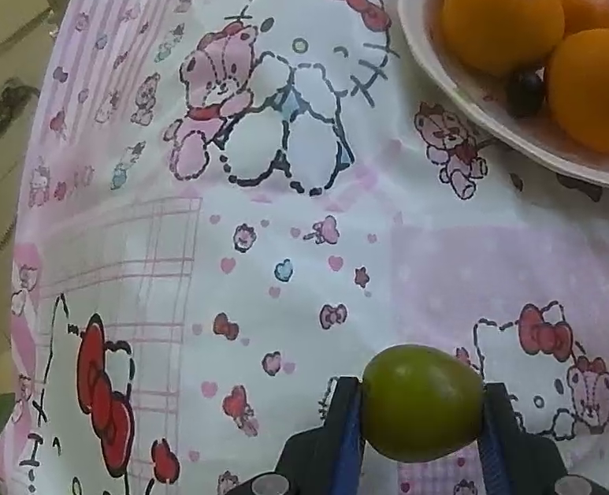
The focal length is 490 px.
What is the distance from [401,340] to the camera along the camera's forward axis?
0.161 m

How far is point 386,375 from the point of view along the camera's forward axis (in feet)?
0.351

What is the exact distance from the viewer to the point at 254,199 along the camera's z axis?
0.178m

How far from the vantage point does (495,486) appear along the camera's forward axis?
0.272 feet

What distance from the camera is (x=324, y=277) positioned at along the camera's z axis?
0.168 meters

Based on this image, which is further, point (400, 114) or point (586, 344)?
point (400, 114)

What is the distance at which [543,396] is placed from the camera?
0.504 feet

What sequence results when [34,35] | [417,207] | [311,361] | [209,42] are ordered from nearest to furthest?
[311,361], [417,207], [209,42], [34,35]

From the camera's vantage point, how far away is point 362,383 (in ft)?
0.368

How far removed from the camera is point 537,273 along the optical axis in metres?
0.176

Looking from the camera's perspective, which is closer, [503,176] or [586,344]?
[586,344]

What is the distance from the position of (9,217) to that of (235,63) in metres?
0.782

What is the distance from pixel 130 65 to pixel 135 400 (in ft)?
0.572

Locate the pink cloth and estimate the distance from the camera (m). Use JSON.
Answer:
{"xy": [275, 177], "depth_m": 0.183}

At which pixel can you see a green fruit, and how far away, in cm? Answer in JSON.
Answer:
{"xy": [422, 403], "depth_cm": 10.2}

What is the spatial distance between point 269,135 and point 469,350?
0.111 metres

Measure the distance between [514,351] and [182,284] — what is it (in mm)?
121

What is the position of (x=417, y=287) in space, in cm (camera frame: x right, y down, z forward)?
(4.0, 1.4, 17.1)

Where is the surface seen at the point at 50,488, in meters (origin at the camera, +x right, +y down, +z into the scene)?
(-0.121, 0.101, 0.177)
